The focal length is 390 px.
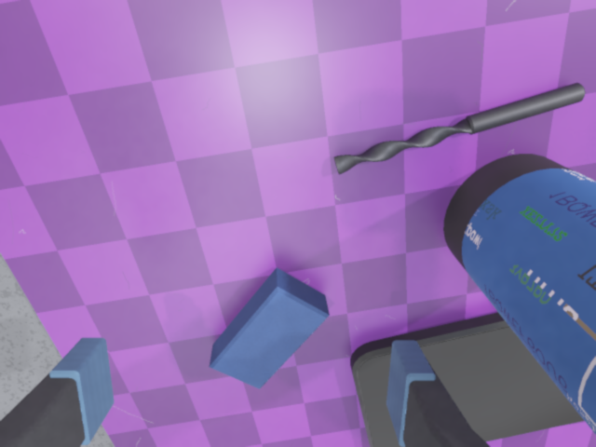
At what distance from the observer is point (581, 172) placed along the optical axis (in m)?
0.134

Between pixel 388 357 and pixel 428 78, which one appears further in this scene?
pixel 388 357

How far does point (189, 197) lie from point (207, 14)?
54 millimetres

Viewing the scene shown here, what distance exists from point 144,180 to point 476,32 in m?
0.107

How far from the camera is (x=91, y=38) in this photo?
4.12 inches

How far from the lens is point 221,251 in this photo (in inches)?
5.41

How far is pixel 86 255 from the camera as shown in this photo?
134mm

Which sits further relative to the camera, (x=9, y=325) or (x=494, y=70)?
(x=9, y=325)

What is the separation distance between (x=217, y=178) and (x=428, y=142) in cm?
6.6

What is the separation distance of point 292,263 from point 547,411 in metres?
0.140

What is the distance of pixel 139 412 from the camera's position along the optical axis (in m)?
0.171

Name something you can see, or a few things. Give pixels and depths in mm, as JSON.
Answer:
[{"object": "block", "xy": [269, 329], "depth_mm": 138}, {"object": "phone", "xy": [472, 378], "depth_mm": 165}]

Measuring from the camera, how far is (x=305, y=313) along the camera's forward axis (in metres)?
0.136

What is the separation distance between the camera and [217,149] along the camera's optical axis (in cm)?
12.1

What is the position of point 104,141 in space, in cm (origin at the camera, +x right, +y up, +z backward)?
(-5.8, 2.5, -11.7)

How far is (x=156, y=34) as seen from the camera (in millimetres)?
105

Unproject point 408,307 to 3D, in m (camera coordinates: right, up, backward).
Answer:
(0.044, -0.033, -0.155)

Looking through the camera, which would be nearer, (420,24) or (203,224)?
(420,24)
